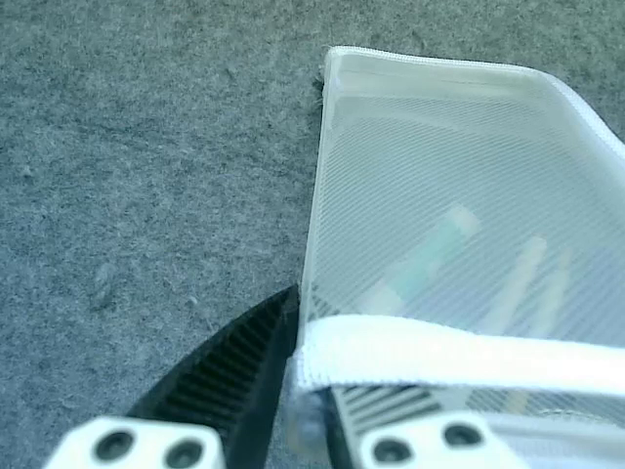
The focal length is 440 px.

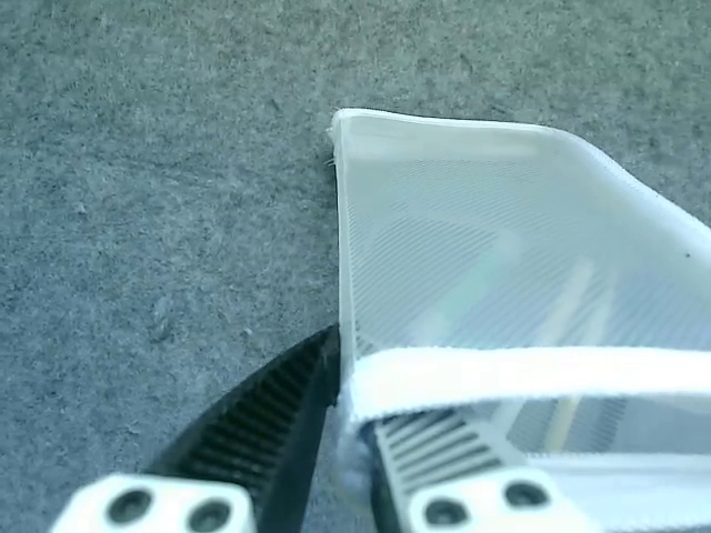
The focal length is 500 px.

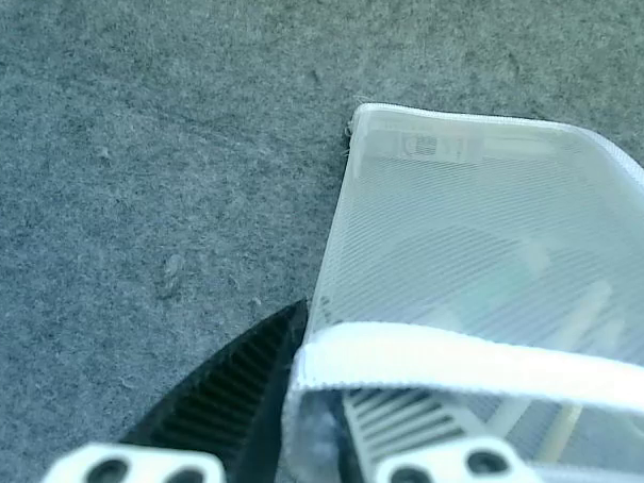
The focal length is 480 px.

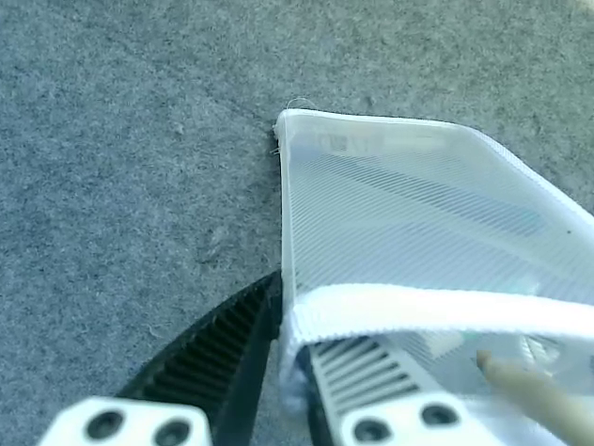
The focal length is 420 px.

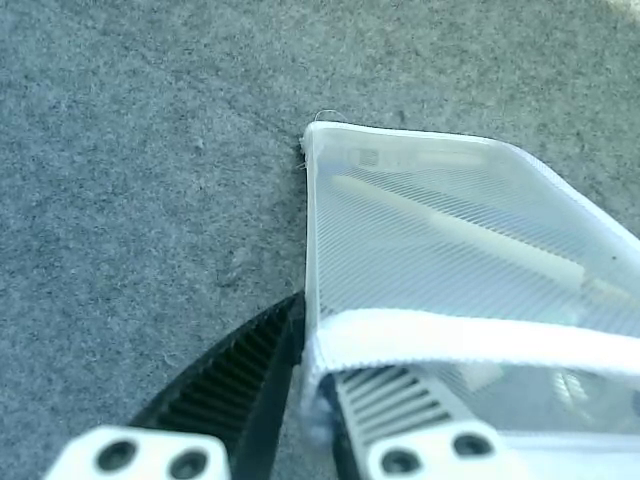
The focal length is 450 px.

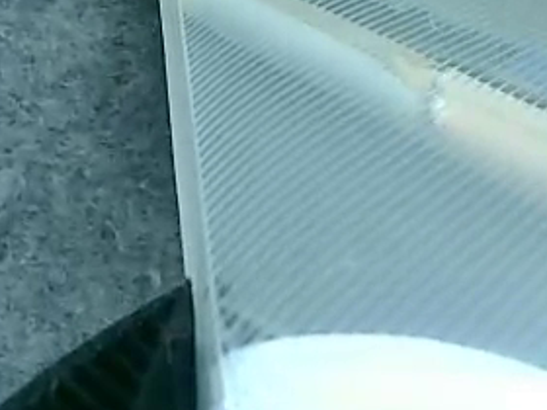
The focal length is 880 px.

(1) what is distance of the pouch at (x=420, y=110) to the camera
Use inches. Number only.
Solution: 8.8
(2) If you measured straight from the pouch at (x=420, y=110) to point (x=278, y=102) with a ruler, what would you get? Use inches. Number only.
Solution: 1.4
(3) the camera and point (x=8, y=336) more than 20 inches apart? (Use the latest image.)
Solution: No.
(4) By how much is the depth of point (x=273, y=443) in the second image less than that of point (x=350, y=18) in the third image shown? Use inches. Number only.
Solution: 7.1
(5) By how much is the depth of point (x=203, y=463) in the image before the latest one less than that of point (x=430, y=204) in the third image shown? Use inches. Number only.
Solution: 7.1
